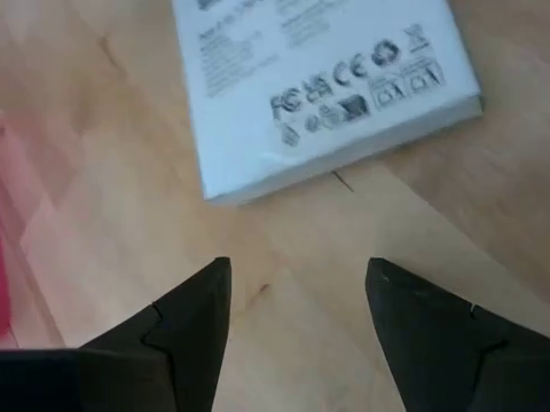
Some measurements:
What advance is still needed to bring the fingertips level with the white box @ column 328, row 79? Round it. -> About 1 cm.
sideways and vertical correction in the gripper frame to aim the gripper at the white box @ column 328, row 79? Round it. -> Right 1 cm, up 5 cm.
